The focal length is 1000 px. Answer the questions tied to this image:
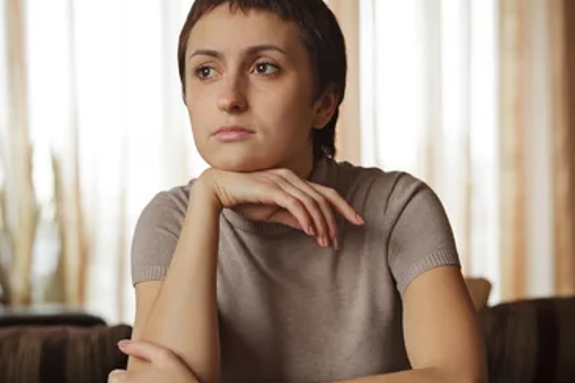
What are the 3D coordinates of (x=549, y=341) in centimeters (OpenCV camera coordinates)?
(41, 23, 156)

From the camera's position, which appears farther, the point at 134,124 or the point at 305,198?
the point at 134,124

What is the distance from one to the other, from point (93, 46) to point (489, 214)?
210cm

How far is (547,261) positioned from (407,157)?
92 centimetres

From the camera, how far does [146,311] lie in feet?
4.29

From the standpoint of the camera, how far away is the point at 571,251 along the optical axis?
5062 mm

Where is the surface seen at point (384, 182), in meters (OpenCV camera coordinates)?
(0.13, -0.01, 1.36)

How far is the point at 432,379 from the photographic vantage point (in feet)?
3.58

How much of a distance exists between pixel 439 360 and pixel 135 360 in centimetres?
35

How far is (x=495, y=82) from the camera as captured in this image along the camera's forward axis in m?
5.01

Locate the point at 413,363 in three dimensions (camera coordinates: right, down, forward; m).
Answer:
(0.15, 0.21, 1.19)

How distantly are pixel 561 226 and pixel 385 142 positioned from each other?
1.02 m

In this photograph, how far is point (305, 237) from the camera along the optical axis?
1342 mm

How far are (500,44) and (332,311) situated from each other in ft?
12.9

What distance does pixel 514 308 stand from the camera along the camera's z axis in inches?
62.6

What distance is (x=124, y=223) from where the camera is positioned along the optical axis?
14.9 ft

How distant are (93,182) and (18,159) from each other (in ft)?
1.14

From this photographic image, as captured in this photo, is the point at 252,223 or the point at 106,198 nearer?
the point at 252,223

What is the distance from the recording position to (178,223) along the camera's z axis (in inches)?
54.3

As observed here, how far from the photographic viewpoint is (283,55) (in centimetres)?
127
